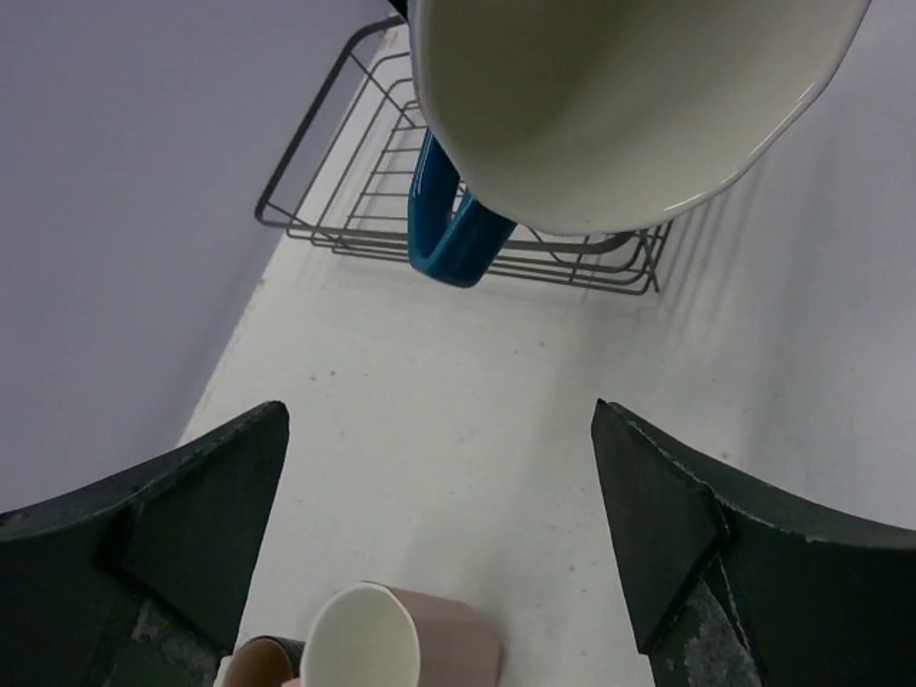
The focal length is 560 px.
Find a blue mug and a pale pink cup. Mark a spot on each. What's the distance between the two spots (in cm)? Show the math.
Blue mug: pixel (452, 246), depth ≈ 13.7 cm
Pale pink cup: pixel (377, 636), depth ≈ 33.7 cm
Gap in the image plane ≈ 20.7 cm
Depth gap = 33.7 - 13.7 = 20.0 cm
Distance = sqrt(gap in the image plane^2 + depth gap^2) = sqrt(20.7^2 + 20.0^2) = 28.8 cm
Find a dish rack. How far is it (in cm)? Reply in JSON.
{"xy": [348, 208], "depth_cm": 68.3}
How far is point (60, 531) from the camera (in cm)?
6.7
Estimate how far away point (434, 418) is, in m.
0.483
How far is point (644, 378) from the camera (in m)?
0.397
